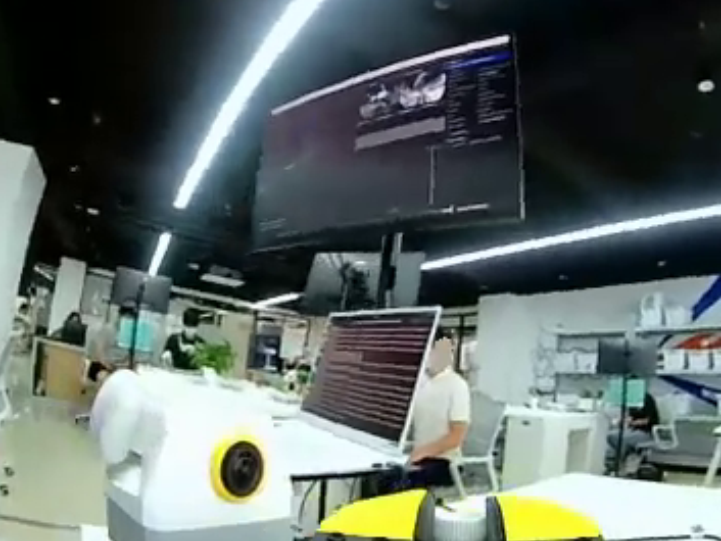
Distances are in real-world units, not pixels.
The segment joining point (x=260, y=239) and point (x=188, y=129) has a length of 2.98 m.
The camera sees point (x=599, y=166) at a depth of 3.15 m.
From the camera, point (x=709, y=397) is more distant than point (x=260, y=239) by 2.53 m.
